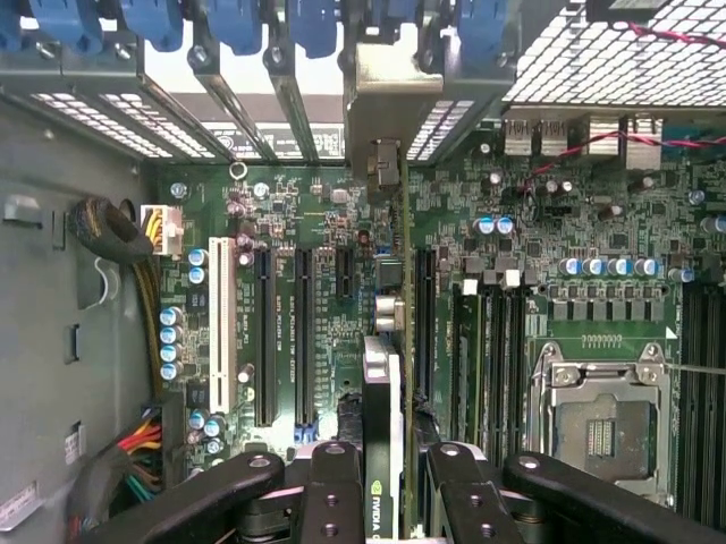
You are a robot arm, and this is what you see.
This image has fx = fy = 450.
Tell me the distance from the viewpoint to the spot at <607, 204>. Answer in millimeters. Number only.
232

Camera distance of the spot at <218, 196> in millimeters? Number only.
227

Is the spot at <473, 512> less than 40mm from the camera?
no

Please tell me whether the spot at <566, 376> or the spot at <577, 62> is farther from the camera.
spot at <566, 376>

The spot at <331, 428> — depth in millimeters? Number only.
232

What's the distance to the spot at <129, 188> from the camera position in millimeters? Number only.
211

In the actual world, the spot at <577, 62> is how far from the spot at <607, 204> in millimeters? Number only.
102

